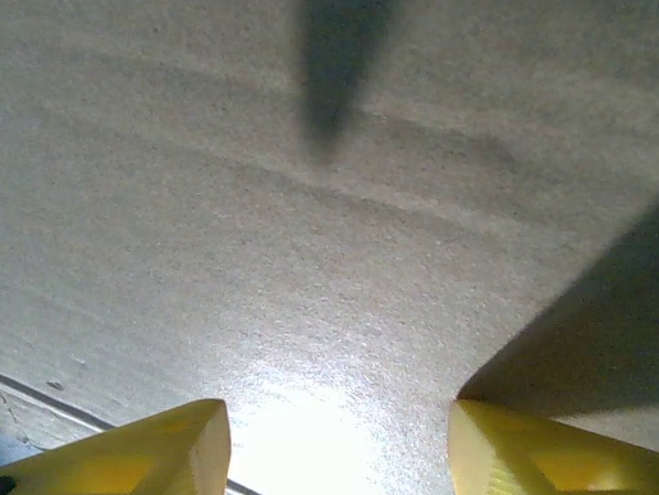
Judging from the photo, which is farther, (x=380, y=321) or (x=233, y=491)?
(x=233, y=491)

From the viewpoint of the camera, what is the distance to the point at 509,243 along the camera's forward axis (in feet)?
0.230

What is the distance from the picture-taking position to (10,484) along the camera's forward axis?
0.064 meters

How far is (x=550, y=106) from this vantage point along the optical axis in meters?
0.057

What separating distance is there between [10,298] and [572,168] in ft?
0.505

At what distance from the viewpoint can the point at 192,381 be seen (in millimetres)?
133

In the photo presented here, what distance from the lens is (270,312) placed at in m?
0.102

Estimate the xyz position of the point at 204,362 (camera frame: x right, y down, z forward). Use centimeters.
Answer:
(-3.1, 2.8, 12.5)

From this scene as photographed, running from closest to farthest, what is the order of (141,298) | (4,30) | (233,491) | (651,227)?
(651,227), (4,30), (141,298), (233,491)

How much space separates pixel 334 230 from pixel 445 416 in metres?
0.045

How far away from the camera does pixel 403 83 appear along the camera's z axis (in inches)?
2.45

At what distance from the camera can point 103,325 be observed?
135 millimetres

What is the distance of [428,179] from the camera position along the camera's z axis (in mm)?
69

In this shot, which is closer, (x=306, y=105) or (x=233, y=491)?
(x=306, y=105)

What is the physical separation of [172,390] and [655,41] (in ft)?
0.444

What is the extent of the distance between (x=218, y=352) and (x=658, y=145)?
97mm

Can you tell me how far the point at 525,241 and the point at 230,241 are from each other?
2.03 inches

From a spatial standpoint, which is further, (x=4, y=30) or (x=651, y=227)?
(x=4, y=30)

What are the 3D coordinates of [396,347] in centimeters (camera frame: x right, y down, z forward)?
(1.2, 1.8, 9.3)

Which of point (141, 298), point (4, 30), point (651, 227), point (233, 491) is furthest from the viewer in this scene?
point (233, 491)

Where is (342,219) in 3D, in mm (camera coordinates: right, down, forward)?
(2, -4, 80)

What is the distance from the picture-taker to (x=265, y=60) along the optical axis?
0.068 m

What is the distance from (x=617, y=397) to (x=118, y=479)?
7.8cm
